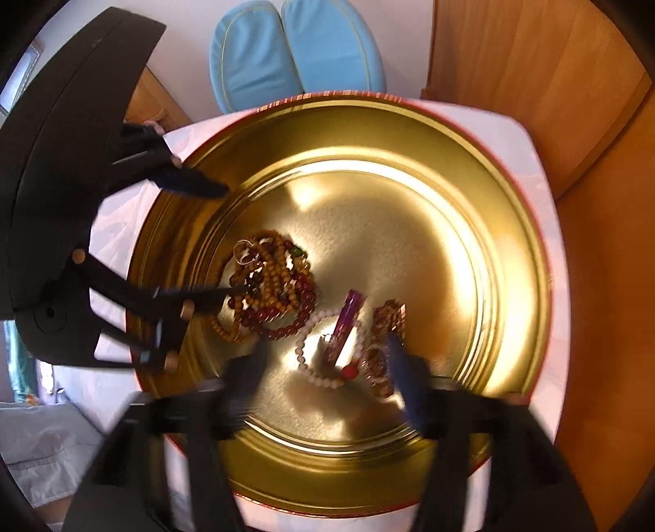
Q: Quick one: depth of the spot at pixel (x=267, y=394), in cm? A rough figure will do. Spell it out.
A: eighteen centimetres
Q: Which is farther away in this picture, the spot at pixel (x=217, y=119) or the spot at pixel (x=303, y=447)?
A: the spot at pixel (x=217, y=119)
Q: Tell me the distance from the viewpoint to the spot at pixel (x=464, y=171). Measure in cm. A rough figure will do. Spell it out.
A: fifteen centimetres
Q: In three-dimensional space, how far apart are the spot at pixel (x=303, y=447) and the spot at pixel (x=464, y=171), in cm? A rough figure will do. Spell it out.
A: twenty-four centimetres
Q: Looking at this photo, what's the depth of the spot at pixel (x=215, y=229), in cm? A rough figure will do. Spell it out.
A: twenty-one centimetres
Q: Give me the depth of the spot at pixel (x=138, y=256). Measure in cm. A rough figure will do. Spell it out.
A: fourteen centimetres
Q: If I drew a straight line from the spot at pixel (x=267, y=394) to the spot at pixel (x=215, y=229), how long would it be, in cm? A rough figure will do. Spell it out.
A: fifteen centimetres
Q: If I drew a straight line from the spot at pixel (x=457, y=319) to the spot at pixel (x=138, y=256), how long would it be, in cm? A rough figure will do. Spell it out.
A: twenty-four centimetres
